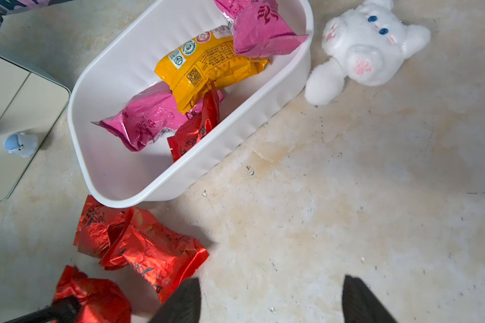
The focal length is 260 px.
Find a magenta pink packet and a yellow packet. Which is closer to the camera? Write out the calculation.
Magenta pink packet: at (149, 116), depth ~ 26.5 cm
Yellow packet: at (204, 62), depth ~ 23.6 cm
Compare the depths: 23.6 < 26.5
Answer: yellow packet
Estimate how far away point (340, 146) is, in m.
0.237
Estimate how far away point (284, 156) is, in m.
0.250
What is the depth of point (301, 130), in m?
0.252
